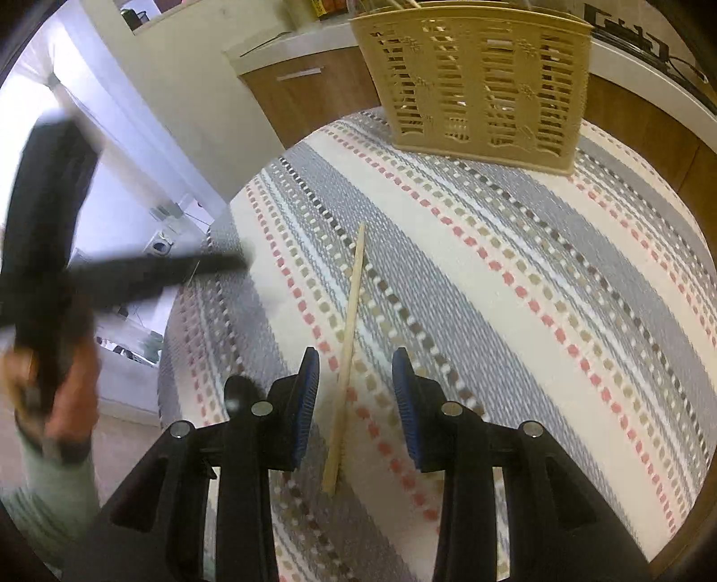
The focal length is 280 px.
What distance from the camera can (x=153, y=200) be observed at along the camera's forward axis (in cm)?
75.9

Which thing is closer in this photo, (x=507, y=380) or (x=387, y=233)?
(x=507, y=380)

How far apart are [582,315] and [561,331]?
0.069ft

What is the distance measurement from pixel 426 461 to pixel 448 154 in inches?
9.93

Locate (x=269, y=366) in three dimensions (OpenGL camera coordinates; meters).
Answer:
(-0.064, -0.056, -0.193)

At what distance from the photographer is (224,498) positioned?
1.68 inches

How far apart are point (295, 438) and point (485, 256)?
166mm

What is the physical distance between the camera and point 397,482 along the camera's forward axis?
132 millimetres

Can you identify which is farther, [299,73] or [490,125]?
[299,73]

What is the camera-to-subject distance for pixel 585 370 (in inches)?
4.74

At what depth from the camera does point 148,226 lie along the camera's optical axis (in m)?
1.546

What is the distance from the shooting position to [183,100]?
45.7 centimetres

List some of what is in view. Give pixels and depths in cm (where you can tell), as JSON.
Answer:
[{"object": "beige slotted utensil basket", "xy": [475, 76], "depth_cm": 14.5}, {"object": "round table", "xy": [635, 477]}, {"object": "single wooden chopstick", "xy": [348, 340], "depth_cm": 18.1}, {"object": "striped tablecloth", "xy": [516, 278], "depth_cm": 16.2}]

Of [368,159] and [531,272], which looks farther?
[368,159]

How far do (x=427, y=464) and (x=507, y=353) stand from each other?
0.111m

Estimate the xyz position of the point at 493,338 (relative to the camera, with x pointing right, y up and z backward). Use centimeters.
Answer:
(8.3, -2.9, -15.2)

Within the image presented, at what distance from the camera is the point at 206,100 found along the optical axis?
507mm

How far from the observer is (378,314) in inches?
7.24
